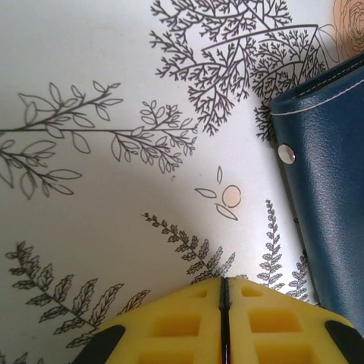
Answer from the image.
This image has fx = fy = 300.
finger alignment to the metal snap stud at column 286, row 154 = 1.9 cm right, 4.0 cm up
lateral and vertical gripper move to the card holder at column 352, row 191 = 4.5 cm right, 2.5 cm up
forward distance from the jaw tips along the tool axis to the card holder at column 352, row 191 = 2.1 cm
